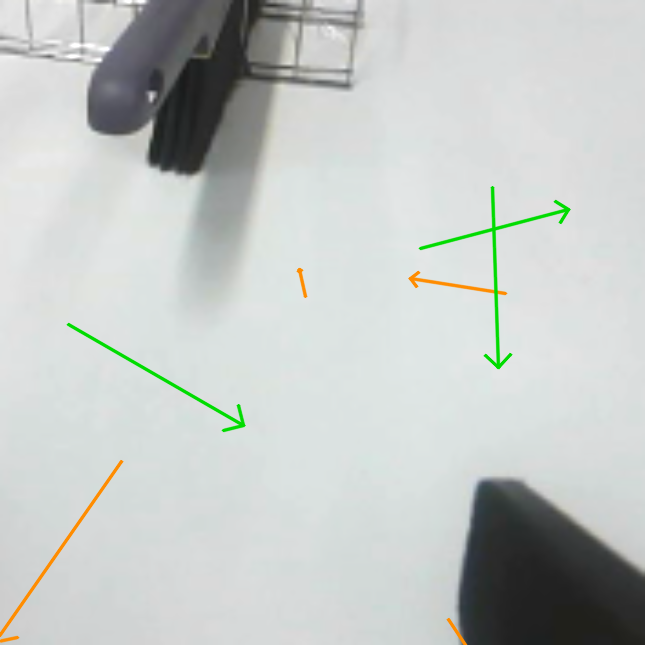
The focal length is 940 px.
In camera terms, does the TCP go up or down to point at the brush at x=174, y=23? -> Up
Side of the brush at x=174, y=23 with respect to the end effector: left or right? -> Left
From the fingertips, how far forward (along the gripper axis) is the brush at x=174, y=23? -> Approximately 362mm
